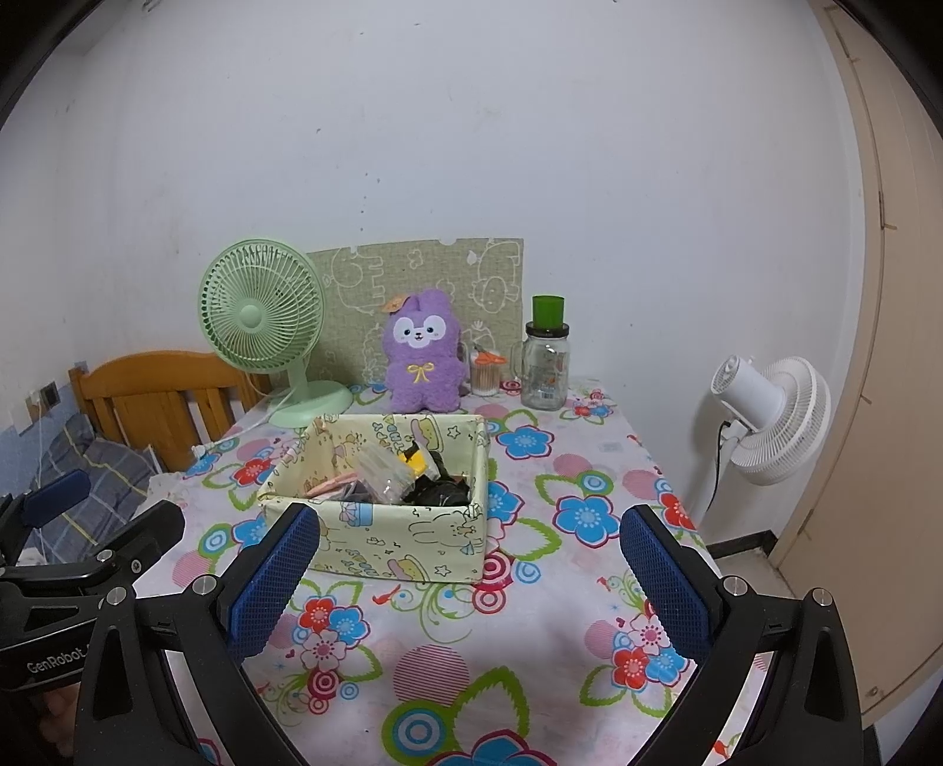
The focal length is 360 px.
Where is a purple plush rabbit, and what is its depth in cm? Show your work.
Location: (420, 336)
Endpoints: (386, 354), (456, 349)
Apparent size = sqrt((456 - 386)^2 + (354 - 349)^2) = 70 px
True size: about 12.2 cm
Depth = focal length * true size / apparent size = 360 * 12.2 / 70 = 62.7 cm
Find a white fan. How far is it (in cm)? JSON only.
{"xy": [781, 408], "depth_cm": 52.5}
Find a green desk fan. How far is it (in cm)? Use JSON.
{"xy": [260, 293], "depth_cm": 44.6}
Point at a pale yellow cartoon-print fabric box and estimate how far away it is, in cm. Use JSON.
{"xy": [420, 544], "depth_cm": 27.7}
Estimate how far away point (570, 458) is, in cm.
48.0
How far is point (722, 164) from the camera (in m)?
0.512
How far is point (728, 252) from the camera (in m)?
0.599
